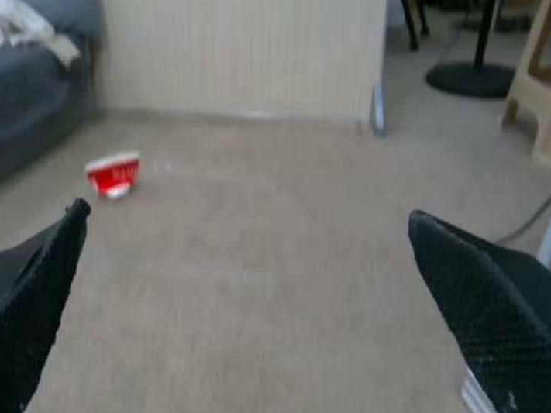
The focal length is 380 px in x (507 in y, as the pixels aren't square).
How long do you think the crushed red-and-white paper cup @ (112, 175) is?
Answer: 134 millimetres
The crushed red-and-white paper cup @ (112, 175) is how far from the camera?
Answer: 1079 millimetres
